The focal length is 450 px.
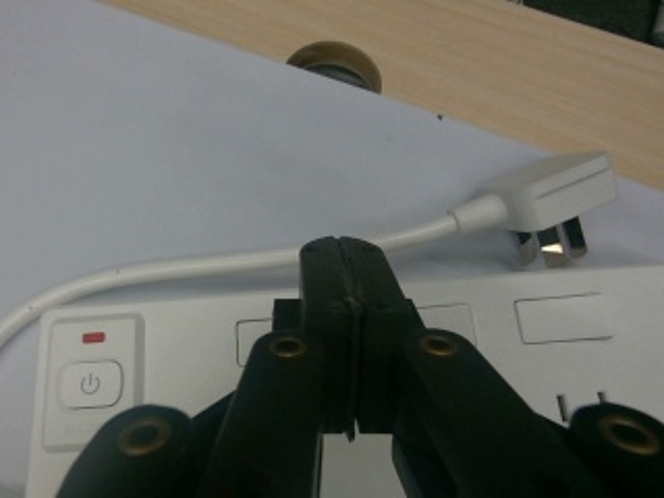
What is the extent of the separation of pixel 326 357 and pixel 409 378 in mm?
14

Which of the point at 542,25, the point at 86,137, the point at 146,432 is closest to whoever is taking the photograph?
the point at 146,432

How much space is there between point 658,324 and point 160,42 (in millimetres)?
218

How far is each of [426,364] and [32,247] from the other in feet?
0.530

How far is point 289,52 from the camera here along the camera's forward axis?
22.5 centimetres

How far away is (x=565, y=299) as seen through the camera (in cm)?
14.7

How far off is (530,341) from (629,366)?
0.100 ft

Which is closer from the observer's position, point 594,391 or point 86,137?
point 594,391

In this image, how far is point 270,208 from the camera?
0.579ft

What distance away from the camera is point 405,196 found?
182mm

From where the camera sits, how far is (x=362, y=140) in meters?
0.188

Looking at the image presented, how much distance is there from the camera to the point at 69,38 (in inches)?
7.61

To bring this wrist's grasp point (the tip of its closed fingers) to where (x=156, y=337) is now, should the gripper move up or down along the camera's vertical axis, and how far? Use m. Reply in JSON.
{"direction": "down", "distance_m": 0.019}

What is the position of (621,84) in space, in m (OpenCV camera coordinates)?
(0.143, -0.082, 0.233)

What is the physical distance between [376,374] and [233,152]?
132 mm

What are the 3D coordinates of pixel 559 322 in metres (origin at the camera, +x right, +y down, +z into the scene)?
(0.070, 0.023, 0.145)

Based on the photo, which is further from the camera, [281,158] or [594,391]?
[281,158]

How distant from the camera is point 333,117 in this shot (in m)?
0.190

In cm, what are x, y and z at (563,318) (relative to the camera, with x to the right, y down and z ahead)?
(7.1, 2.2, 14.5)

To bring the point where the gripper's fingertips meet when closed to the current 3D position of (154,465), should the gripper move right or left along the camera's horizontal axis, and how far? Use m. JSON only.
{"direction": "left", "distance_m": 0.021}

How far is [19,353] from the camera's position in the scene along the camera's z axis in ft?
0.495

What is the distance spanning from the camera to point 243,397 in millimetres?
61

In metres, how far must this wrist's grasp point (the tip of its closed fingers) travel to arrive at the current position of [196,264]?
0.064

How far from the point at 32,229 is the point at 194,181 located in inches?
2.57

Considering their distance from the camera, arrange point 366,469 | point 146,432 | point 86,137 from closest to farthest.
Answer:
point 146,432
point 366,469
point 86,137

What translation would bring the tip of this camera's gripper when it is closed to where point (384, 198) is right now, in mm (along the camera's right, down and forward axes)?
(20, -29, 68)
